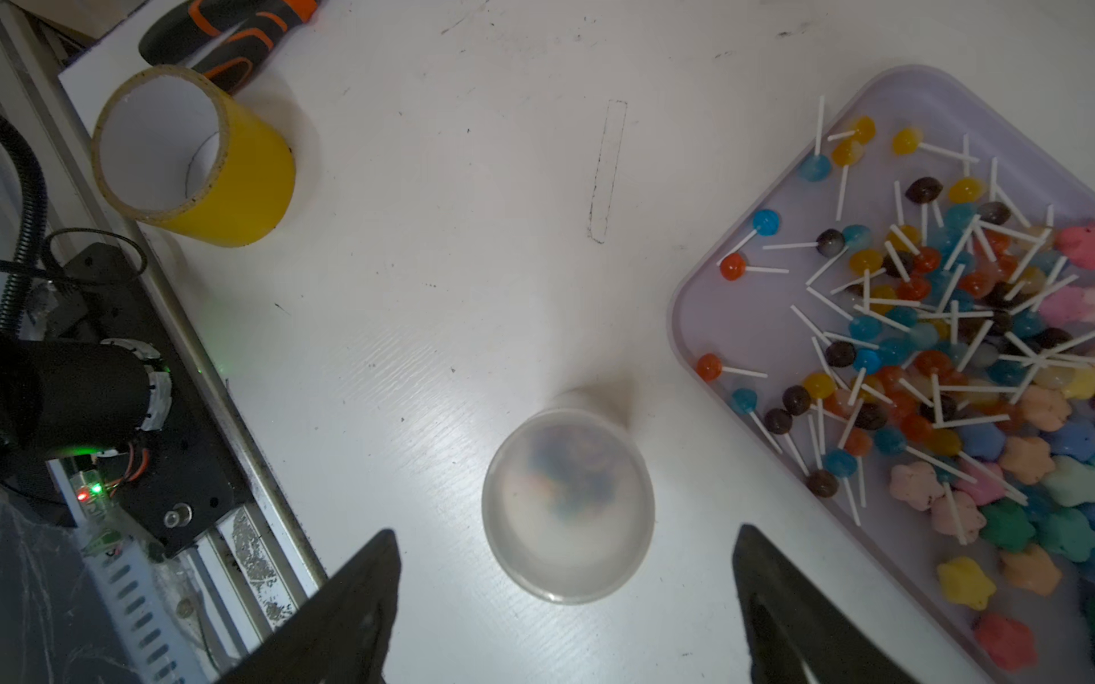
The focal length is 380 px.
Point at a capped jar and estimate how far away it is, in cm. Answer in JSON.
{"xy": [568, 534], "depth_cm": 11.8}
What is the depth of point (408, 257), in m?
0.255
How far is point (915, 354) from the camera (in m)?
0.213
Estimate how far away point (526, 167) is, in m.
0.253
